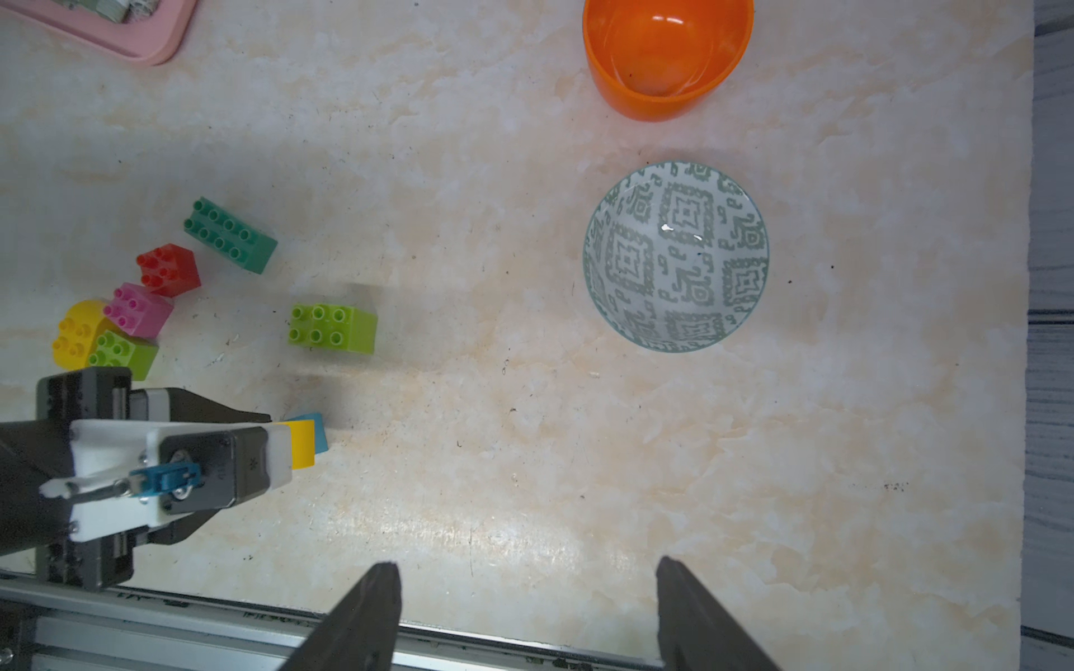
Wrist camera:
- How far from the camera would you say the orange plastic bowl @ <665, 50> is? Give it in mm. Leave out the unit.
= 281
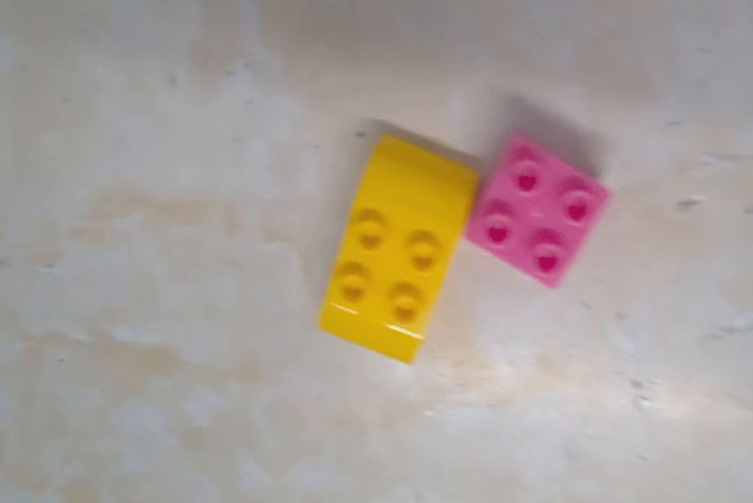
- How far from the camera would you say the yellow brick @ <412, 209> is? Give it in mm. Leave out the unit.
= 175
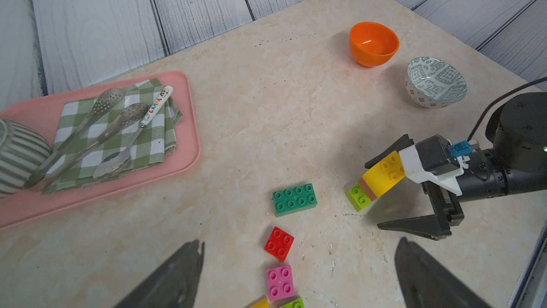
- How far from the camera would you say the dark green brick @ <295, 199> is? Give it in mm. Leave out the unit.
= 327
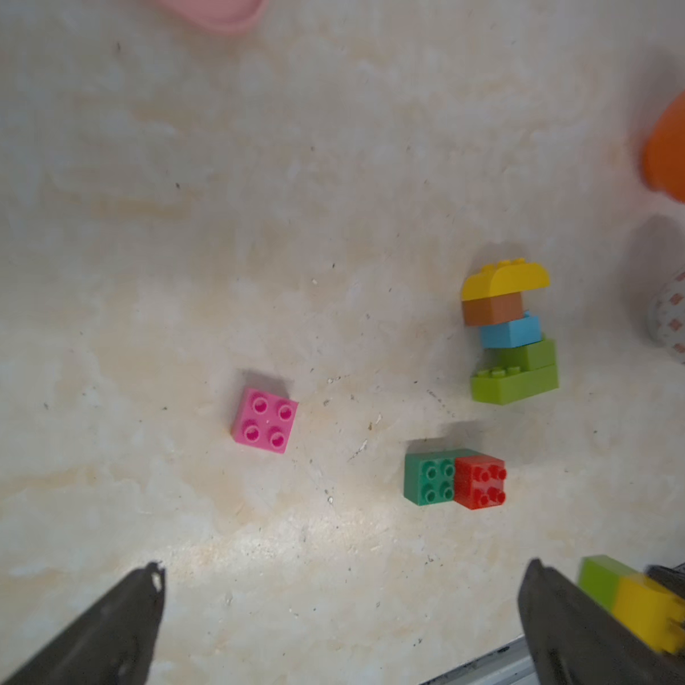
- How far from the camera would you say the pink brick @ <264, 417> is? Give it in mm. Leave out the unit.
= 232
